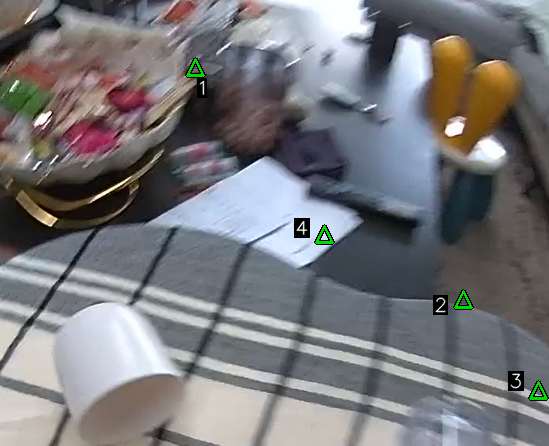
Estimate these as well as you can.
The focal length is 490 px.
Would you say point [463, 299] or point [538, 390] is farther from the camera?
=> point [463, 299]
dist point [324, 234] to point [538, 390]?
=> about 30.6 centimetres
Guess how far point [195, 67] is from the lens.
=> about 72.9 centimetres
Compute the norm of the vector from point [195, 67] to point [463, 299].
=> about 84.0 centimetres
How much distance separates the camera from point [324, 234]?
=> about 58.1 centimetres
